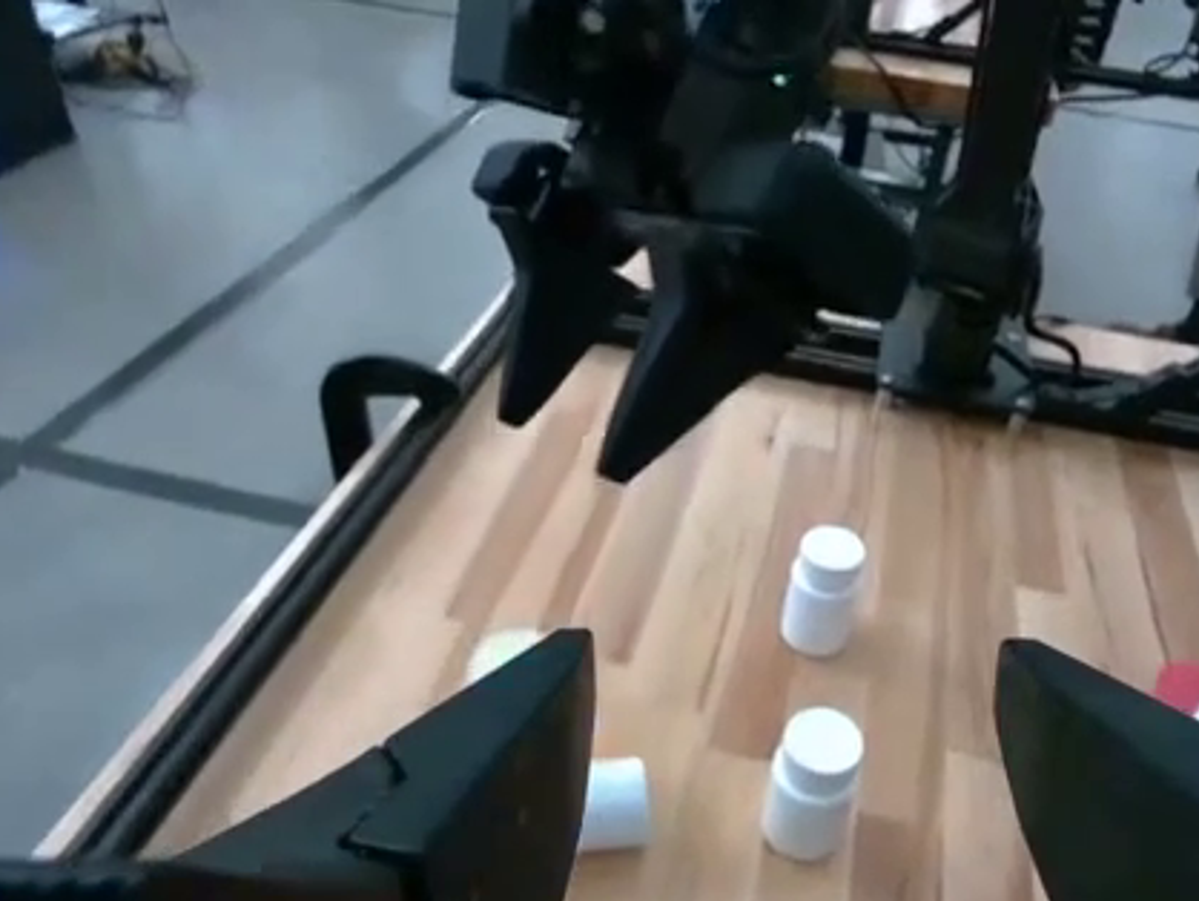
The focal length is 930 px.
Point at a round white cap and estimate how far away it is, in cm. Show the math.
Pixel: (824, 747)
Endpoints: (820, 710), (820, 796)
Size in the image = 796 - 710 = 86 px
Real size ≈ 3.8 cm
Distance from the camera = focal length · real size / size in the image = 930 · 3.8 / 86 = 41.1 cm
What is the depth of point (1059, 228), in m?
3.068
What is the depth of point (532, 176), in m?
0.333
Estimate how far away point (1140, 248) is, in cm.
299.9
